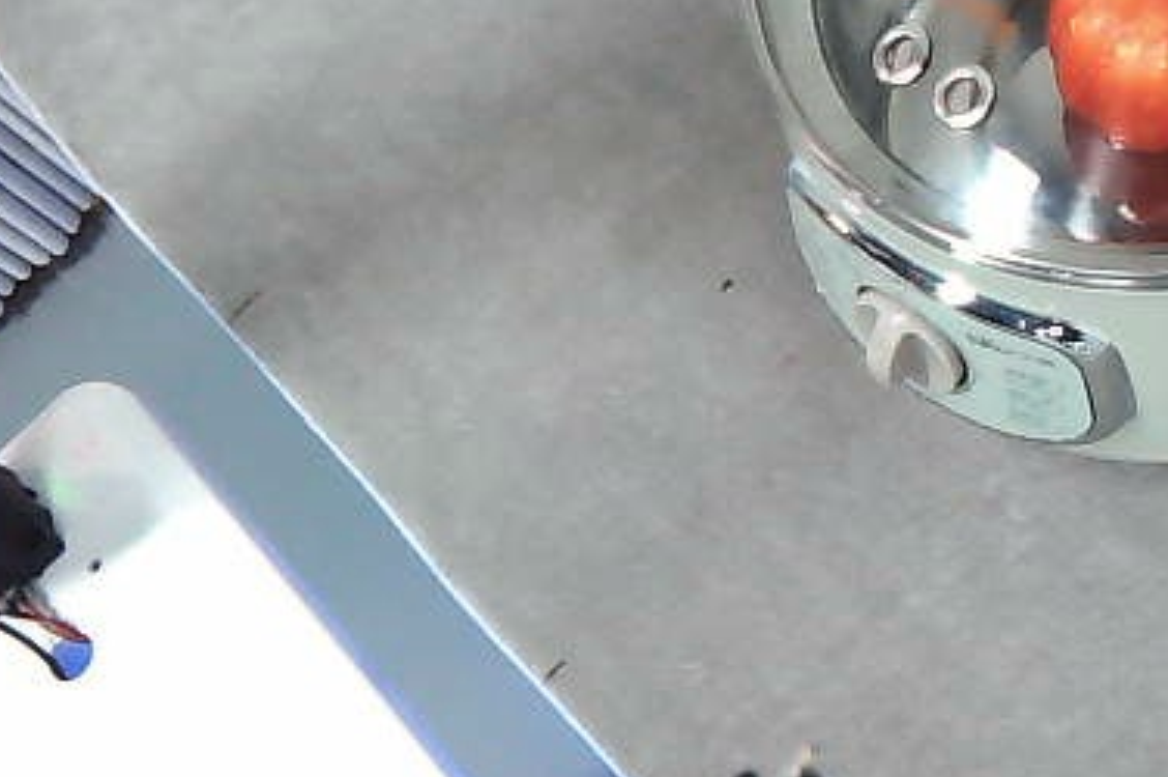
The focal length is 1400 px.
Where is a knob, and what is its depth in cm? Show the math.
Position in the image: (899, 346)
Edges: (865, 326), (955, 387)
Size in the image = √((955 - 865)² + (387 - 326)²) = 109 px
Real size ≈ 3.2 cm
Depth = focal length · real size / size in the image = 1400 · 3.2 / 109 = 41.1 cm
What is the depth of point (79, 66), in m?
0.654
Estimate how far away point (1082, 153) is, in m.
0.464
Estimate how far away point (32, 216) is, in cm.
161.7
